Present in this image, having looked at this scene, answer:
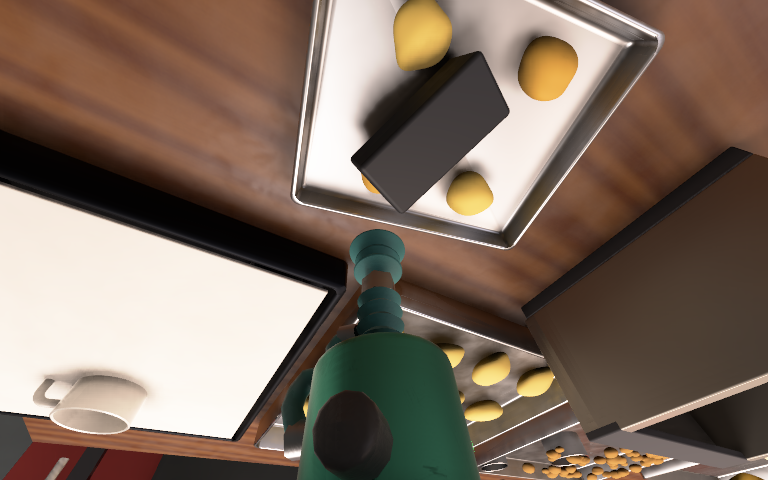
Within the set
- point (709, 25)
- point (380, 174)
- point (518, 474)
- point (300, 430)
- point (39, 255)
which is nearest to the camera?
point (300, 430)

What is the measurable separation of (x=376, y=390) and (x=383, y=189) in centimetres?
17.3

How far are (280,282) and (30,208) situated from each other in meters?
0.22

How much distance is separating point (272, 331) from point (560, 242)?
15.72 inches

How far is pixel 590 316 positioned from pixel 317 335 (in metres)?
0.40

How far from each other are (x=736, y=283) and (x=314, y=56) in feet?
1.38

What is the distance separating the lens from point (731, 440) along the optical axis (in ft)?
1.34

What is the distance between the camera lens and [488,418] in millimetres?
612

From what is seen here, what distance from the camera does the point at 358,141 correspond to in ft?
0.88

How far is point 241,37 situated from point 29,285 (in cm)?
34.7

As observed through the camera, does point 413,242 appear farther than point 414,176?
Yes

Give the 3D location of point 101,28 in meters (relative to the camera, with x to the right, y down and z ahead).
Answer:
(-0.216, -0.161, 0.212)

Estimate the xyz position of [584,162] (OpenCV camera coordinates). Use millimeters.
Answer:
(217, -84, 299)

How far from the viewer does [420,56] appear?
0.673 feet

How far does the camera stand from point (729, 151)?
29.5 centimetres

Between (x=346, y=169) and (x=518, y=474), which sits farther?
(x=518, y=474)

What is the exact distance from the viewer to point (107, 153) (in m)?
0.27

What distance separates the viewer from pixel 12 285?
295 mm

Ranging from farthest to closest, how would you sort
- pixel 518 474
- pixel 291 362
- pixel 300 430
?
pixel 518 474
pixel 291 362
pixel 300 430

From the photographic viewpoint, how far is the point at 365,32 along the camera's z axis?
21.8 cm

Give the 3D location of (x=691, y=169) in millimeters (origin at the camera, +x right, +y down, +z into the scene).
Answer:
(345, -79, 311)

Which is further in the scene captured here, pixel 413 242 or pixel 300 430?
pixel 413 242

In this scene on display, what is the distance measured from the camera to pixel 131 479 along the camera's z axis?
4.333 feet
